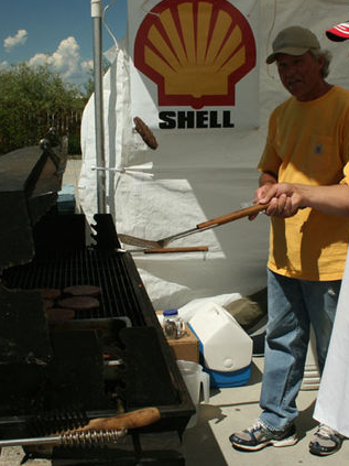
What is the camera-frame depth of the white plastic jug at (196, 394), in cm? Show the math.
Edge pixels: (182, 360), (192, 427)
Real span across the line of sight ≈ 35.9 cm
Span in pixels = √((192 - 182)² + (427 - 360)²) = 68 px
Focal length ≈ 520 px
Depth = focal length × real span / span in pixels = 520 × 35.9 / 68 = 274.5 cm
